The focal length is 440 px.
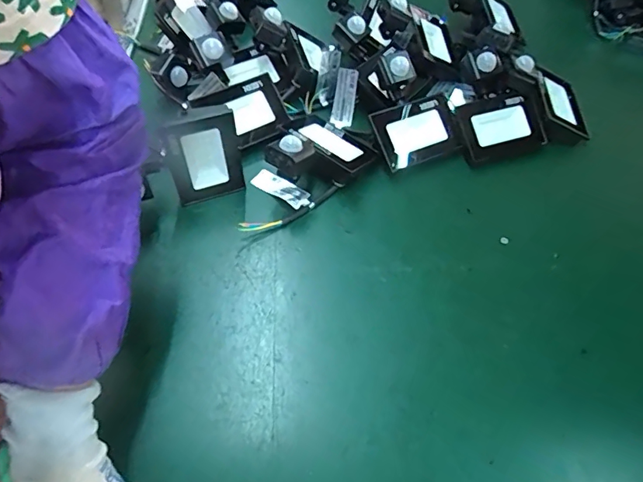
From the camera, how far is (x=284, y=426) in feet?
1.270

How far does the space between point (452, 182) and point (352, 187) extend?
0.125 metres

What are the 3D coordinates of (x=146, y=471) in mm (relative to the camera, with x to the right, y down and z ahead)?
(-144, 189, 364)

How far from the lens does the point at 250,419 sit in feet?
1.276

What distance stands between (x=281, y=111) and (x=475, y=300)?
31.9 cm

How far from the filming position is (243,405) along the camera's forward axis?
395mm

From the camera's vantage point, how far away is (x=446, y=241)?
1.631 feet

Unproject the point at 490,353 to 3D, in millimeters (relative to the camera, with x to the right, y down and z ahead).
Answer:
(166, 110, 436)

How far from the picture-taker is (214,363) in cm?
41.4

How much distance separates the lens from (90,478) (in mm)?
282

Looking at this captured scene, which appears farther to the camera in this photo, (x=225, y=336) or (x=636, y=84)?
(x=636, y=84)

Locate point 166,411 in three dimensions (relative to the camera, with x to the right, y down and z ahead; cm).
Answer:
(-13.7, 15.1, 39.3)

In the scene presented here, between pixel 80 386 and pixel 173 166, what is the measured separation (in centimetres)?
24.8

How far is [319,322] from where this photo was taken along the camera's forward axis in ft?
1.453

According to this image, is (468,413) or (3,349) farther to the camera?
(468,413)

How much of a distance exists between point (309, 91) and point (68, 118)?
0.361m

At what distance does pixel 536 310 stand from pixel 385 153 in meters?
0.254

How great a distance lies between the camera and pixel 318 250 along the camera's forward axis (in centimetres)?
48.2

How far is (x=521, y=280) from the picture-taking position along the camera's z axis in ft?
1.656

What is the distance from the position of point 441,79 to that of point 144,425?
0.559 metres

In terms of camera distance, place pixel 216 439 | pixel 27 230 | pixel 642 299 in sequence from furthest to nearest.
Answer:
pixel 642 299, pixel 216 439, pixel 27 230

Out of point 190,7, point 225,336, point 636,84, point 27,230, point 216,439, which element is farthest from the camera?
point 636,84

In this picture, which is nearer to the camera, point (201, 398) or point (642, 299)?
point (201, 398)
